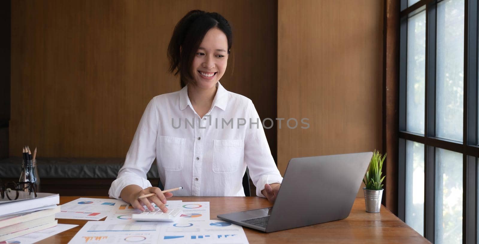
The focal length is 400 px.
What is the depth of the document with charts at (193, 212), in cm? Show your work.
Opposite edges: (180, 208), (210, 208)
Real span ≈ 9.8 cm
Span in the image = 210 − 180 = 30 px
Distance = focal length × real span ÷ span in the image = 400 × 9.8 ÷ 30 = 130.7 cm
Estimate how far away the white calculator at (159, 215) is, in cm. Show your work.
Opposite edges: (131, 215), (180, 215)
Real span ≈ 14.5 cm
Span in the image = 180 − 131 = 49 px
Distance = focal length × real span ÷ span in the image = 400 × 14.5 ÷ 49 = 118.4 cm
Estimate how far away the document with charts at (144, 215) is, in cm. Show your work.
Opposite edges: (108, 215), (181, 214)
Real span ≈ 24.2 cm
Span in the image = √((181 − 108)² + (215 − 214)²) = 73 px
Distance = focal length × real span ÷ span in the image = 400 × 24.2 ÷ 73 = 132.6 cm
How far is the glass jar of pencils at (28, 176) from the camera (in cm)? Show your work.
Opposite edges: (29, 160), (29, 190)
Real span ≈ 12.1 cm
Span in the image = 190 − 160 = 30 px
Distance = focal length × real span ÷ span in the image = 400 × 12.1 ÷ 30 = 161.3 cm
